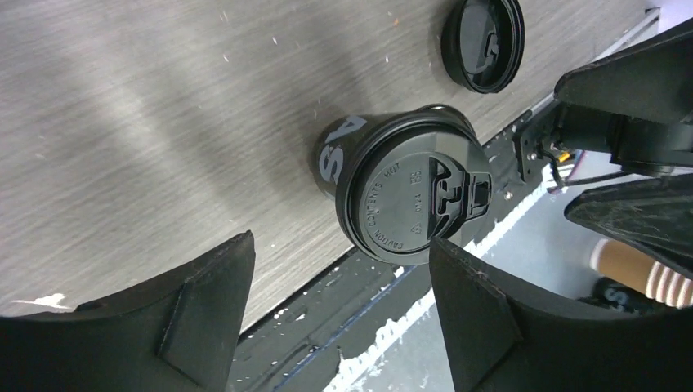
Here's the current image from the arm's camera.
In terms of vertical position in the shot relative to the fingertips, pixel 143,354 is further down.
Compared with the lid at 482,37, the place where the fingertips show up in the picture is lower.
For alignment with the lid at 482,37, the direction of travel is right.
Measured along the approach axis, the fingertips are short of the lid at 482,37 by 9 inches.
